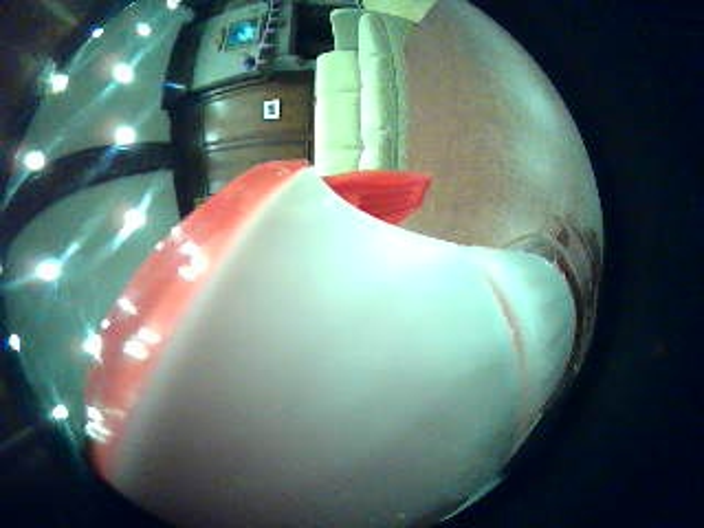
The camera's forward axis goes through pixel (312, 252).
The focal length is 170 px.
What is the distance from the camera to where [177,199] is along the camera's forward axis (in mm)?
3207

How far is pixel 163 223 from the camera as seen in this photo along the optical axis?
290.7 centimetres

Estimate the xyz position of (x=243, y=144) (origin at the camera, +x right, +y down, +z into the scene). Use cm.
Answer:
(-131.3, -206.2, 274.7)

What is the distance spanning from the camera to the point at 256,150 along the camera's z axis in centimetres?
276.9

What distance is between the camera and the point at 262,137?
2.645 m

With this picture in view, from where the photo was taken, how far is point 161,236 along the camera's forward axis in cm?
287.3

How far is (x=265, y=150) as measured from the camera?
2749 millimetres

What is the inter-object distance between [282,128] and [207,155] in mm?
1728

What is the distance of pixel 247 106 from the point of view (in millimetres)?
2387

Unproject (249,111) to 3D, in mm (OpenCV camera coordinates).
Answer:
(-1152, -2607, 2430)

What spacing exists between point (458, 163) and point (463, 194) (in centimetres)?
6.0

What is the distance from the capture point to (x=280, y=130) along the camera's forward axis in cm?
255.1

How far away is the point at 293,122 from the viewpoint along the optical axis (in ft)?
8.040

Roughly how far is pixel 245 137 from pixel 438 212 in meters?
3.510

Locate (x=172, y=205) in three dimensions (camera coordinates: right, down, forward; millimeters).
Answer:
(-3171, -1063, 3092)

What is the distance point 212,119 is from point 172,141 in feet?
3.956
